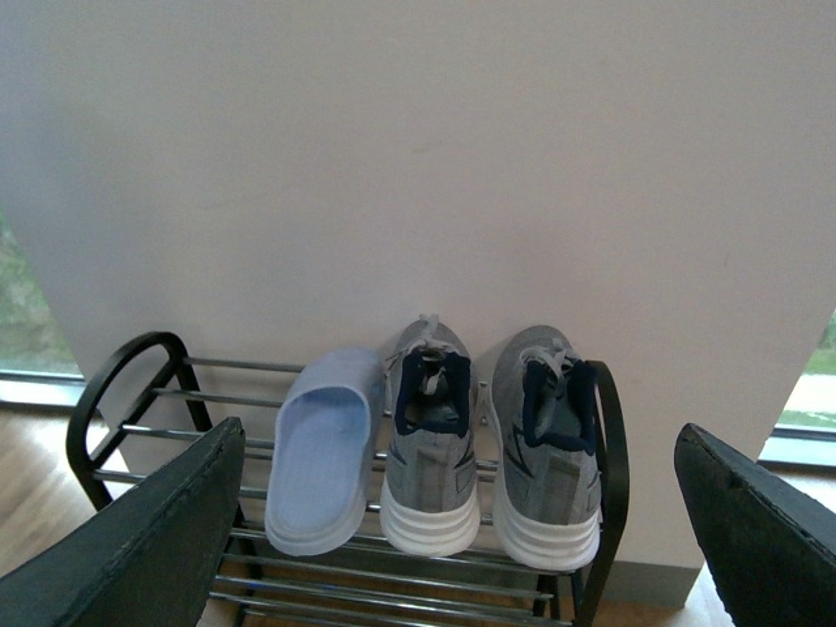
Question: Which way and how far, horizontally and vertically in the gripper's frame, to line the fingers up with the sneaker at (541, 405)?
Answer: right: 3.6 in; down: 8.0 in

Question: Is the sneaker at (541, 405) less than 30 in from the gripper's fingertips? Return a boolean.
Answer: true

